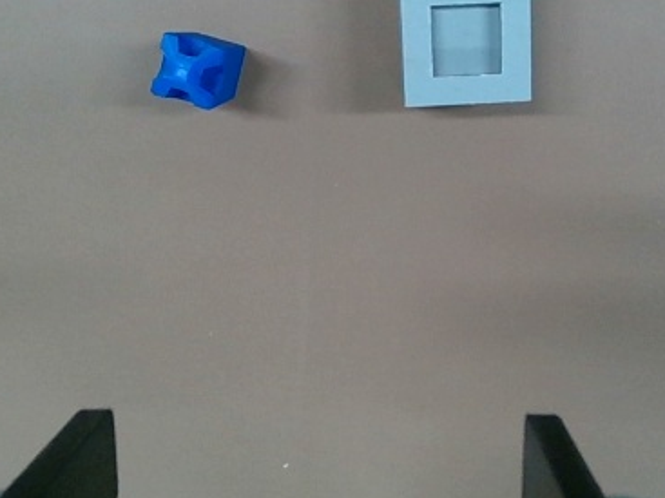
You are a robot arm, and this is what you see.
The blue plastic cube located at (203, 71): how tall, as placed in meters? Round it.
0.09 m

